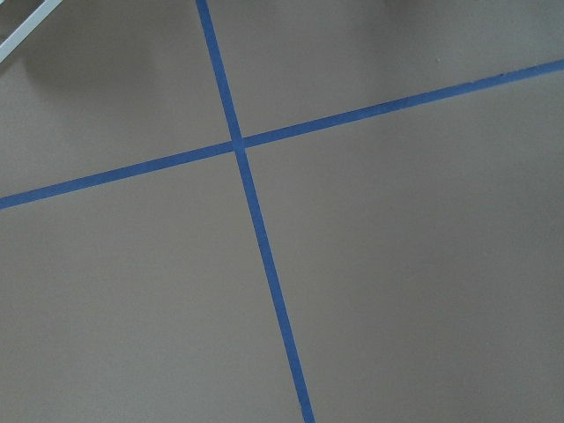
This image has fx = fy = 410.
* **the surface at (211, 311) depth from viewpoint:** 38.1 centimetres.
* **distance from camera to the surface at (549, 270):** 40.0 centimetres.
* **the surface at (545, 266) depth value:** 39.9 centimetres.
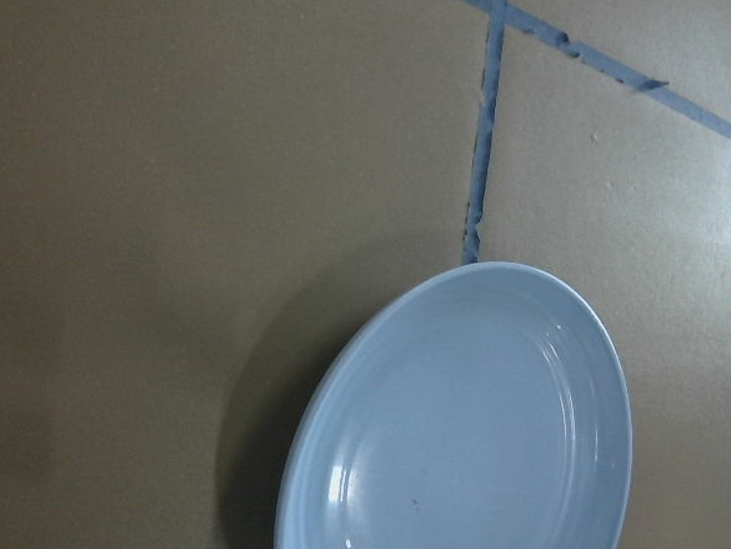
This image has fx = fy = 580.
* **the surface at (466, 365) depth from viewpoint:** 26.4 centimetres.
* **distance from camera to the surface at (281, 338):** 22.0 centimetres.
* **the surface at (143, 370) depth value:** 19.3 centimetres.
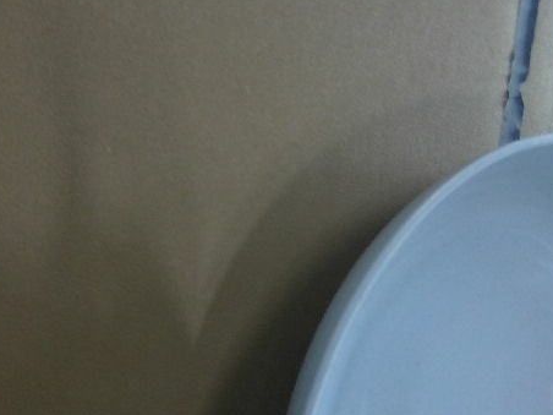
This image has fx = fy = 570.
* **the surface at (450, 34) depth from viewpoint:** 17.8 centimetres.
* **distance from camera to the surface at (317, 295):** 16.3 centimetres.
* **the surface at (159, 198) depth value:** 13.5 centimetres.
